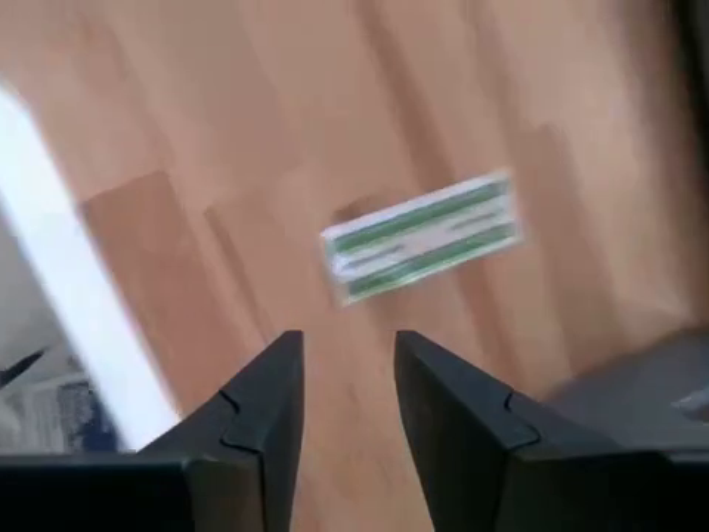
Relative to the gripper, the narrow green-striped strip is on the right.
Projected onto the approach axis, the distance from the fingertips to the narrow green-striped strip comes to 115 mm.
